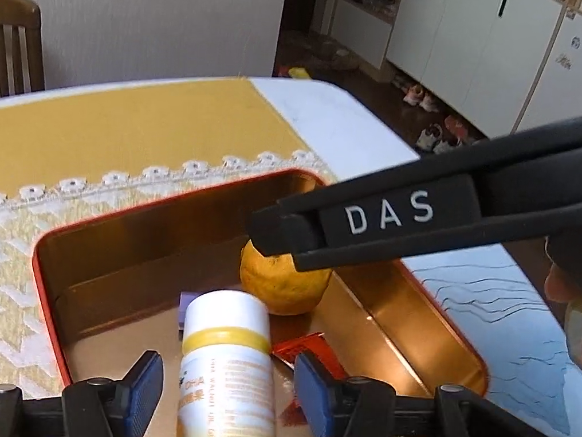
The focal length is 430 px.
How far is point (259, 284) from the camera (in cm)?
23.7
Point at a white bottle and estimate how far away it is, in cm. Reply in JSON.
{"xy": [225, 417], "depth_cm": 17.2}
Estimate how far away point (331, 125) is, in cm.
45.7
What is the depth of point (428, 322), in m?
0.222
